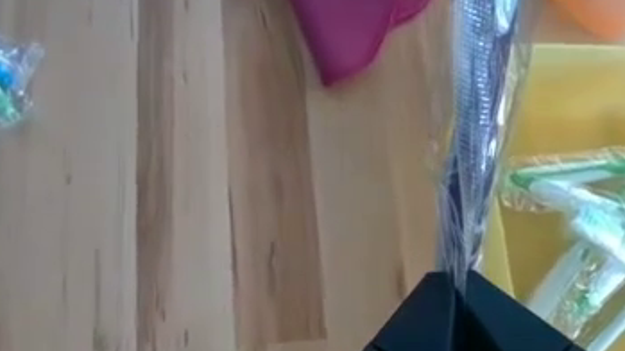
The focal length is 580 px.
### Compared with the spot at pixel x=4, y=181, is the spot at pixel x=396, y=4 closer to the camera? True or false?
False.

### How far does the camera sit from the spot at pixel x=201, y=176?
30.8 centimeters.

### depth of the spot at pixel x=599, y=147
33.0 centimeters.

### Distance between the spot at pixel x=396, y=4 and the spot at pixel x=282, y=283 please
17.6 centimeters.

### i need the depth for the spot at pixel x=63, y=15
32.8 centimeters.

